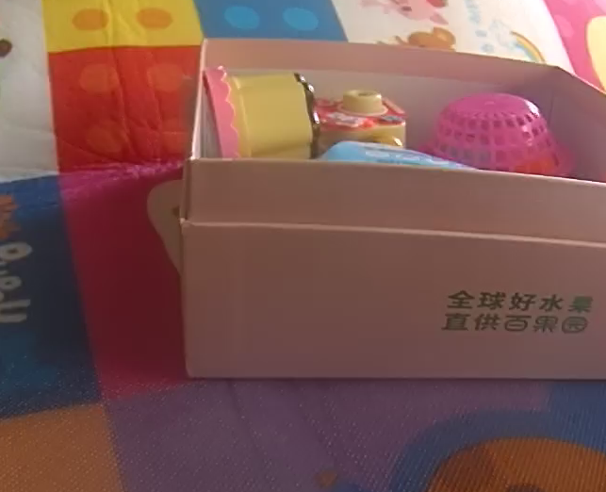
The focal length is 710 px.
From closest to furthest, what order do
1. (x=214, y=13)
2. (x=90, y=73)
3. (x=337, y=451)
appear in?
(x=337, y=451), (x=90, y=73), (x=214, y=13)

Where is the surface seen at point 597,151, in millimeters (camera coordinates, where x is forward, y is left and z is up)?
(326, -145, 52)

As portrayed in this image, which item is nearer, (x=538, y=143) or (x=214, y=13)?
(x=538, y=143)

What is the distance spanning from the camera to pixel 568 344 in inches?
8.44

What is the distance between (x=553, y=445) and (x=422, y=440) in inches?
1.62

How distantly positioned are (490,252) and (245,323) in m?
0.073

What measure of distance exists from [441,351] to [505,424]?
0.030 metres

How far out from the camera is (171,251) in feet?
0.941

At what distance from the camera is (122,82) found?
0.403 metres

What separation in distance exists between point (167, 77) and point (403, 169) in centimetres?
26.5

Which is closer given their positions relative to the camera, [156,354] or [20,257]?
[156,354]

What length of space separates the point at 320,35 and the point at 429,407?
33.0 cm

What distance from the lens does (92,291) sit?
254 mm

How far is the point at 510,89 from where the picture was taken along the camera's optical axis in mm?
371

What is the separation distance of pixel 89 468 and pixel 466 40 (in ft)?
1.456

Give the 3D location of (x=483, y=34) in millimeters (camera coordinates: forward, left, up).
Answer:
(524, -142, 169)

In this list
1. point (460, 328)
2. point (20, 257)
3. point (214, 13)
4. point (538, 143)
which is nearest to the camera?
point (460, 328)

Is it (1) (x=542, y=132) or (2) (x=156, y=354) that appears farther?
(1) (x=542, y=132)

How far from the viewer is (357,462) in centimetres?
18.2

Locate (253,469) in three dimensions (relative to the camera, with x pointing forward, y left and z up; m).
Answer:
(0.177, 0.013, -0.058)

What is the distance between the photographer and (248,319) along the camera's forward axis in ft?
0.651

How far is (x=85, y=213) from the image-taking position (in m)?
0.318

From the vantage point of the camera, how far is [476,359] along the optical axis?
213 millimetres
